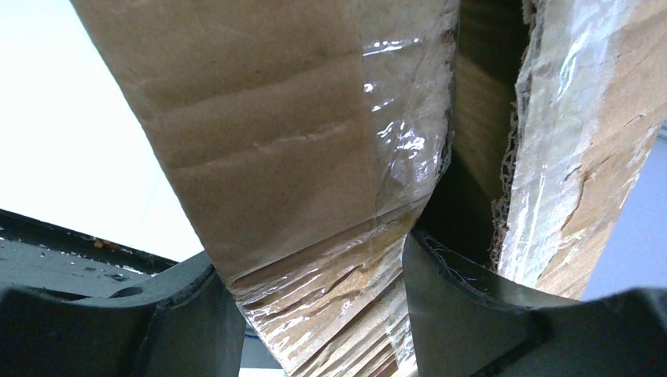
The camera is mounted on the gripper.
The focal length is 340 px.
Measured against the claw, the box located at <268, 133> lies left.
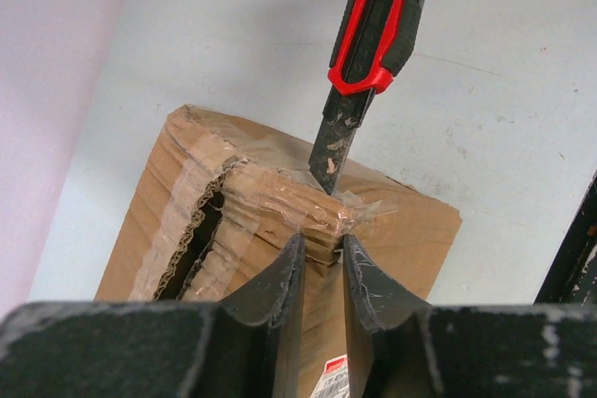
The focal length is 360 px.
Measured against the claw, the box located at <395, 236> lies right.
